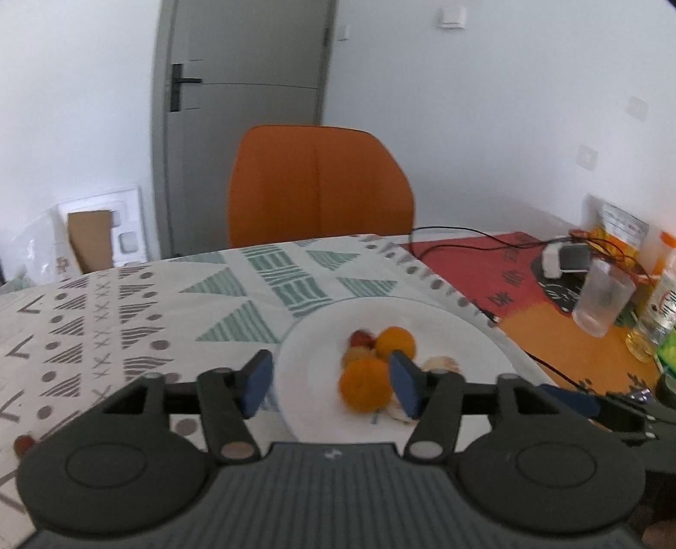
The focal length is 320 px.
Let me know whether pixel (96, 215) is farther from the camera than 0.5 metres.
(a) No (b) Yes
(b)
What's the distance from my viewpoint to pixel (432, 16)?
(a) 1.247 metres (b) 0.554 metres (c) 0.832 metres (d) 0.370 metres
(c)
Find the depth of the orange seen at (365, 384).
(a) 0.234 metres (b) 0.111 metres (c) 0.052 metres
(a)
Let me know the depth of the plate seen at (456, 332).
(a) 0.162 metres (b) 0.297 metres
(b)
the depth at pixel (211, 202)?
(a) 6.232 metres (b) 1.523 metres (c) 3.081 metres
(b)
Which one is more distant from the lens: pixel (339, 238) or pixel (363, 424)?
(a) pixel (339, 238) (b) pixel (363, 424)
(a)
